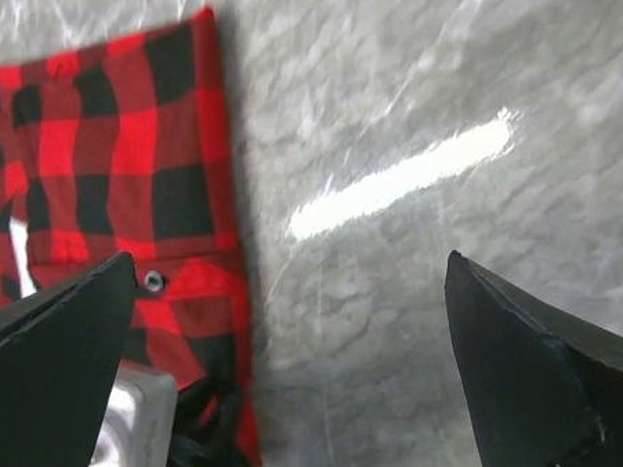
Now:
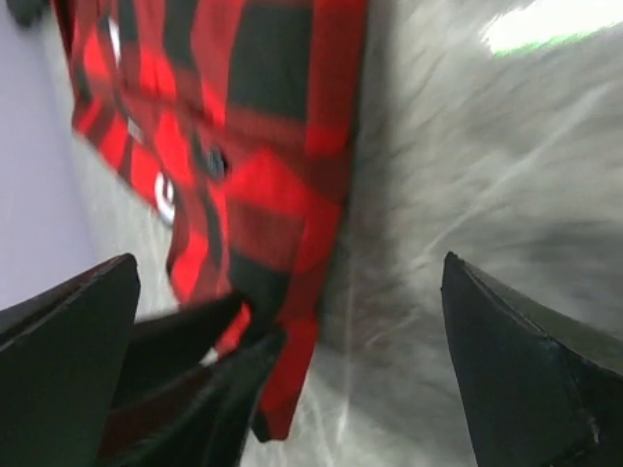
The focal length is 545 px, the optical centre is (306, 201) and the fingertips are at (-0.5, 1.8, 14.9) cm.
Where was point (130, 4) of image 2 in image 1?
[43, 201]
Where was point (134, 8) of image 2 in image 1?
[47, 203]
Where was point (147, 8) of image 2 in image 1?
[59, 201]
